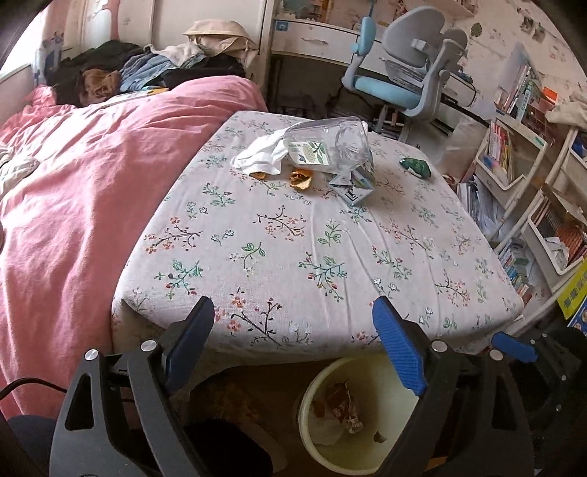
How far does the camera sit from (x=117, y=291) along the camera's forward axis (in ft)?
0.502

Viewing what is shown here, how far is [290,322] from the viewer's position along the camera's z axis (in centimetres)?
16.5

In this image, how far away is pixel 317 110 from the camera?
4.533 feet

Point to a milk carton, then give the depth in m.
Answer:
(353, 184), 0.265 m

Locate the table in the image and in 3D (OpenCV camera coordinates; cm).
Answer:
(294, 257), at (0.2, 1.7, 21.0)

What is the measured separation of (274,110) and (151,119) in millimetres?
1130

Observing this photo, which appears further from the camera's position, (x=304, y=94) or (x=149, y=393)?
(x=304, y=94)

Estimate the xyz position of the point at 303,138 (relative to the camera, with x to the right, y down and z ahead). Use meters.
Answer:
(0.014, -0.114, 0.239)

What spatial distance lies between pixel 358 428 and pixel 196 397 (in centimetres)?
35.9

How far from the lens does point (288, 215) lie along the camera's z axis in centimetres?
25.0

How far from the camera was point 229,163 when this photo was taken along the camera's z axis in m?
0.308

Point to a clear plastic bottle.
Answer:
[329,145]

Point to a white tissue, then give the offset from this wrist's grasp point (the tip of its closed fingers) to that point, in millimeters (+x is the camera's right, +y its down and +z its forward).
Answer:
(258, 158), offset (-45, -145, 162)

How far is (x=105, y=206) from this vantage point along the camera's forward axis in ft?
0.607

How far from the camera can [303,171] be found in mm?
288

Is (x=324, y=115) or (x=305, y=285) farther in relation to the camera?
(x=324, y=115)

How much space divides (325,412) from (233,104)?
760 mm

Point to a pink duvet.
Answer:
(73, 190)

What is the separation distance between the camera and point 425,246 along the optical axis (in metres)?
0.252

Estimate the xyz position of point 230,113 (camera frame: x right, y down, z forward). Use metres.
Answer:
(-0.142, -0.295, 0.457)

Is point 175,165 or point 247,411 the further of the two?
point 247,411

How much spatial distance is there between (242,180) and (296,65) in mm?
1505

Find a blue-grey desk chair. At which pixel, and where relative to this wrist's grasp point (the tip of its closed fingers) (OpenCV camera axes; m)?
[404,84], offset (0.441, -0.643, 0.521)
